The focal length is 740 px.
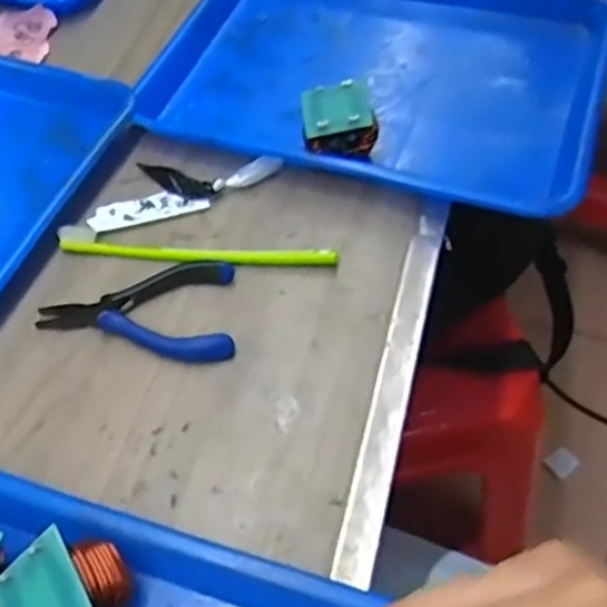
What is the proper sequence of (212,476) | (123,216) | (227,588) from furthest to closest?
(123,216)
(212,476)
(227,588)

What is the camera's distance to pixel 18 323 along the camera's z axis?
1.549ft

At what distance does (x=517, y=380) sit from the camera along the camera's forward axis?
0.70m

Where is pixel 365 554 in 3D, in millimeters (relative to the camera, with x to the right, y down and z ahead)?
(30, 123, 382)

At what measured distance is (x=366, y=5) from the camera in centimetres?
67.2

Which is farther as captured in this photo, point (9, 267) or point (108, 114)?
point (108, 114)

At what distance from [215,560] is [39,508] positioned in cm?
9.7

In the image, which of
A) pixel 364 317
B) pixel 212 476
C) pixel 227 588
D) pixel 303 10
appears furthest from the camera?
pixel 303 10

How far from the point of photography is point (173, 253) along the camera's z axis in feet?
1.60

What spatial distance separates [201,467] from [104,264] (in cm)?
16.0

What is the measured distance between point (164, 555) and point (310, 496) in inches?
3.21

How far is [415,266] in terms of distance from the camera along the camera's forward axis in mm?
486

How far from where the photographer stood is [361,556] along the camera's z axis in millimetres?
382

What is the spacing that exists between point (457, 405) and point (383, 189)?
252 millimetres

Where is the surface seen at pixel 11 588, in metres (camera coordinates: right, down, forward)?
(-0.133, 0.130, 0.343)

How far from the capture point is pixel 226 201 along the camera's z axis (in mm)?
530

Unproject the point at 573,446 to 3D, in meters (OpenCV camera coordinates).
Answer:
(0.407, 0.213, 1.178)

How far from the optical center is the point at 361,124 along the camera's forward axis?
0.50m

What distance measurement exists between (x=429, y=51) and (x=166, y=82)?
0.738 ft

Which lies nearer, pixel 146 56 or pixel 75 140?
pixel 75 140

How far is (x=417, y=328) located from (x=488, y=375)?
265 millimetres

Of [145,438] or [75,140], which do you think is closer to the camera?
[145,438]

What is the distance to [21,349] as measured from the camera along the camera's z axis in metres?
0.46
